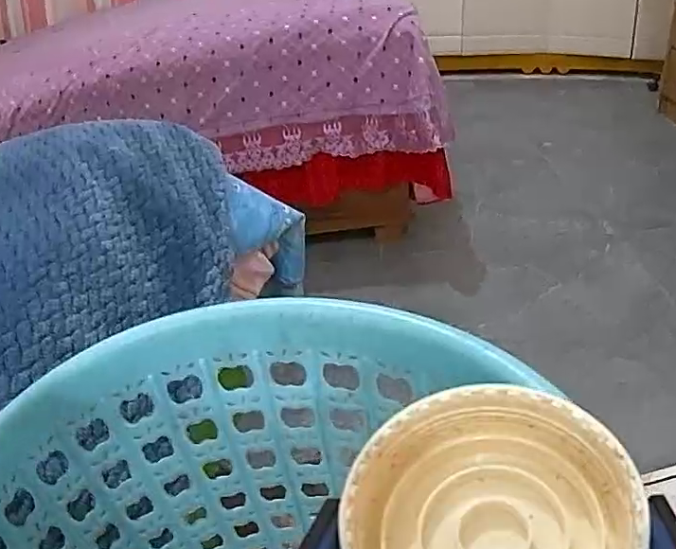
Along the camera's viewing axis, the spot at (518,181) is 145.1 centimeters out.
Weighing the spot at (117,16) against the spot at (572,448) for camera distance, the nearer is the spot at (572,448).
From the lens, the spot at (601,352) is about 88.6 centimeters away.
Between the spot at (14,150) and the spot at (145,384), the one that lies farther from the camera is the spot at (14,150).
